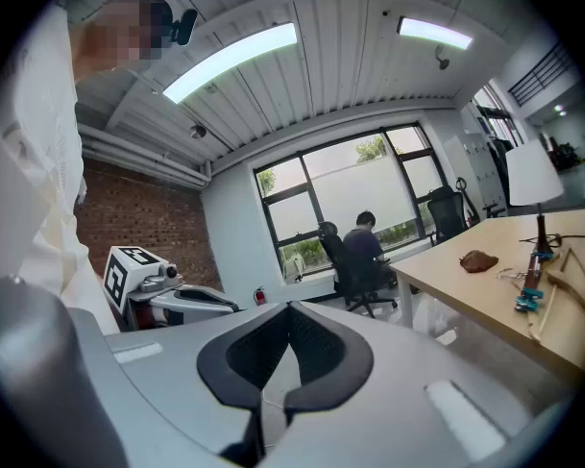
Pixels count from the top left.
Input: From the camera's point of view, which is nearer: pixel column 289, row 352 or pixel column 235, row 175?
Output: pixel column 289, row 352
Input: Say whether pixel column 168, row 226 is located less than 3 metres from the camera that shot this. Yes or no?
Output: Yes
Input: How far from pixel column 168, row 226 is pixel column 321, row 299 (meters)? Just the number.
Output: 2.57
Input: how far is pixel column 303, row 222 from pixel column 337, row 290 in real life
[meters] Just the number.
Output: 1.32
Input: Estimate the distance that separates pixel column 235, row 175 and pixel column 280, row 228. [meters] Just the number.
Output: 1.28
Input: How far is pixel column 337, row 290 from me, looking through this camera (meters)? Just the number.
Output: 1.51
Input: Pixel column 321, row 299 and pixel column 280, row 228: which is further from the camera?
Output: pixel column 280, row 228
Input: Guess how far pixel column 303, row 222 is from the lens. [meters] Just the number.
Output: 2.48
